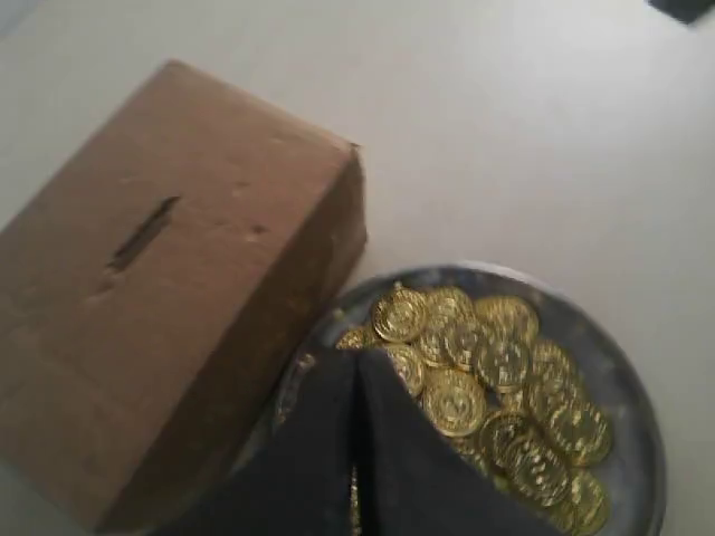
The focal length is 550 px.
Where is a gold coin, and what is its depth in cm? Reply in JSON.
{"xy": [453, 399], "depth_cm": 30.1}
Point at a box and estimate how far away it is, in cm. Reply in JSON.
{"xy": [168, 270], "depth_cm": 24.8}
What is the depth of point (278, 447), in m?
0.08
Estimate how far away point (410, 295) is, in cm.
32.9
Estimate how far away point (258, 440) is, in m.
0.31
